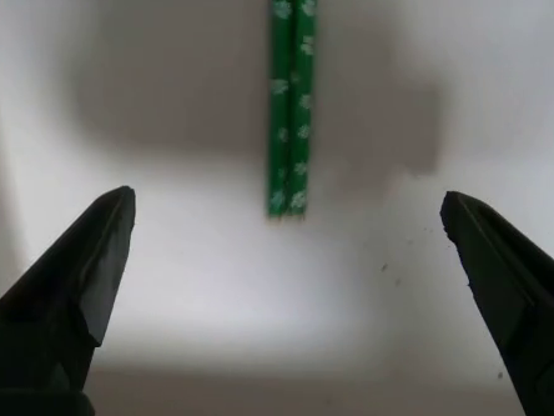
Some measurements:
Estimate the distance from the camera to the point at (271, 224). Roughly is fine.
159 mm
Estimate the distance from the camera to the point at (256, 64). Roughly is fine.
139 mm
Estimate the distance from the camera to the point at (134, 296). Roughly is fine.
169 mm
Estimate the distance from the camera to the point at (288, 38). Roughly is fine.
135 mm
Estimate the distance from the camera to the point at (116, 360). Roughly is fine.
178 mm
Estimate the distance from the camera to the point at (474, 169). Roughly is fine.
152 mm
